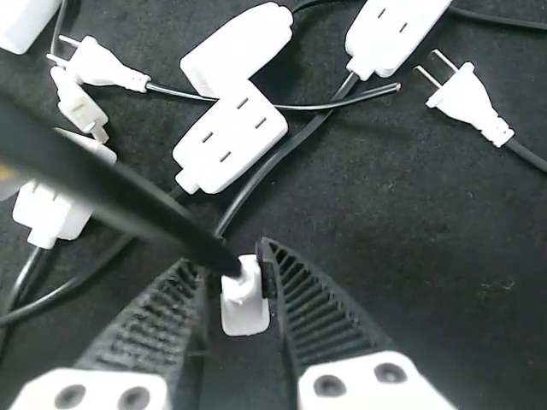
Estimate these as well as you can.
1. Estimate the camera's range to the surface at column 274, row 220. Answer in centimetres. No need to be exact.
18
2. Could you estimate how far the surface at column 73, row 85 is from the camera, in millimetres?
197
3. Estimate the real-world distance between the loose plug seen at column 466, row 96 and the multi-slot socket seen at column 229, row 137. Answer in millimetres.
107
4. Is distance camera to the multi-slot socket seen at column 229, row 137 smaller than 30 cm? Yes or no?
Yes
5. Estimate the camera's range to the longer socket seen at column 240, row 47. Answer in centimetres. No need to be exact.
18
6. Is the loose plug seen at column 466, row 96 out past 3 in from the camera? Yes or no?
Yes
